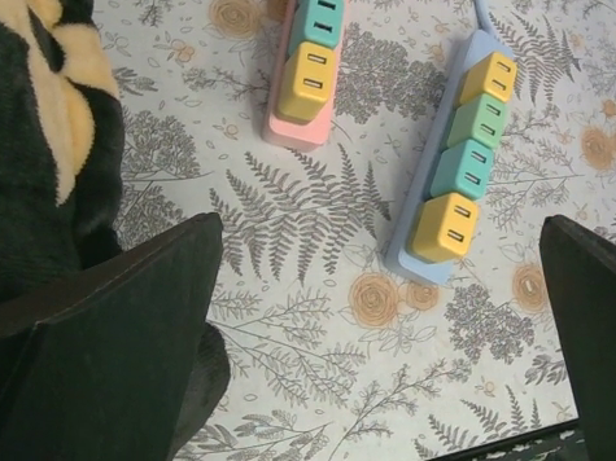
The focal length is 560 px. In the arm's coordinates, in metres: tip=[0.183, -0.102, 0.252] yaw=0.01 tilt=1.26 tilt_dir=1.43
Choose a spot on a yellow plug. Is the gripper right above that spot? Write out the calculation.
Yellow plug: at (305, 92)
Going straight down, the gripper lands at: (222, 305)
Offset right in the picture ≈ 0.025 m
Offset up in the picture ≈ 0.125 m
Picture right, in the arm's axes = (cos(yaw), sin(yaw)) = (cos(0.01), sin(0.01)) = (1.000, 0.010)
Picture up, in the arm's axes = (-sin(yaw), cos(yaw)) = (-0.010, 1.000)
Move = offset right · picture right + offset up · picture up = 0.025 · (1.000, 0.010) + 0.125 · (-0.010, 1.000) = (0.024, 0.125) m
New position = tip + move = (0.183, -0.102) + (0.024, 0.125) = (0.207, 0.023) m
Length of the move = √(0.024² + 0.125²) = 0.127 m
Lined up (within 0.02 m)? 0.127 ≥ 0.02, so no
